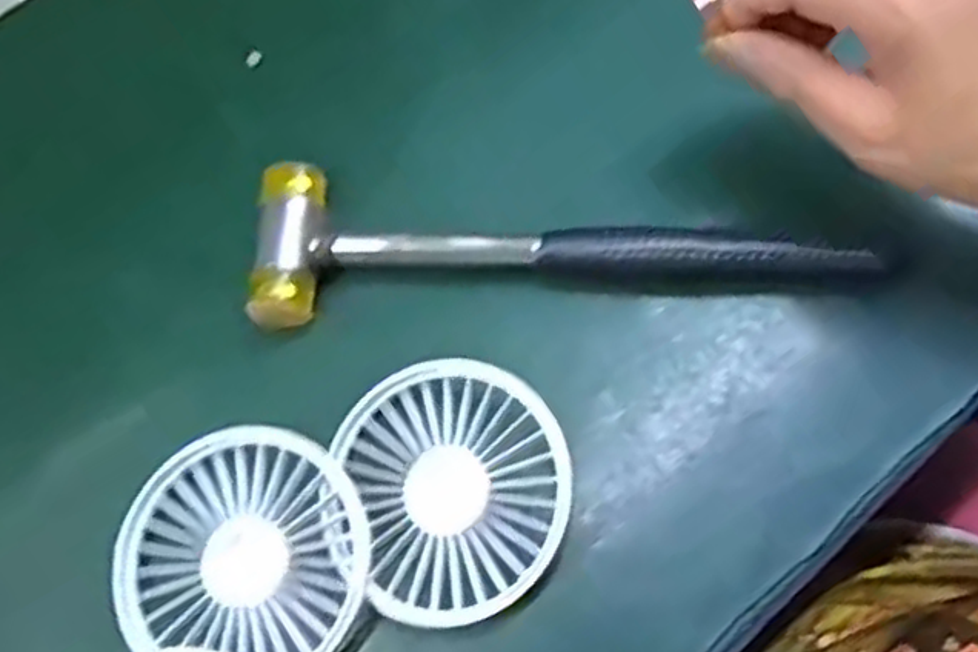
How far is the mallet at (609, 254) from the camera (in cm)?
37.4
